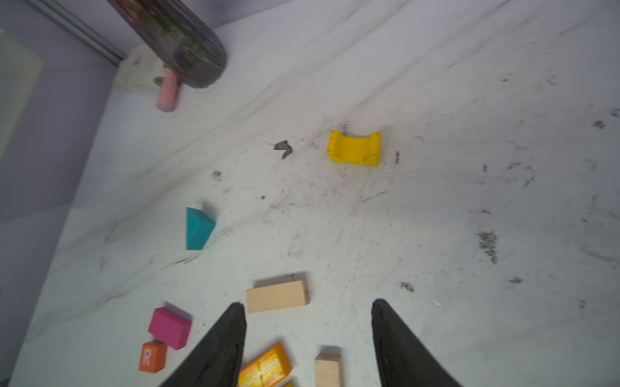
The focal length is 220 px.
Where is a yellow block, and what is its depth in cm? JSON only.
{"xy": [347, 149], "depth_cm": 26.8}
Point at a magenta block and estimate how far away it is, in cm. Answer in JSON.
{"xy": [169, 327], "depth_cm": 29.5}
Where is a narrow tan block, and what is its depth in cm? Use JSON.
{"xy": [283, 296], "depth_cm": 25.0}
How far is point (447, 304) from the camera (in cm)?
20.5
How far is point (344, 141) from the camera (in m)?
0.268
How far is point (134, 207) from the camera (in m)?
0.413
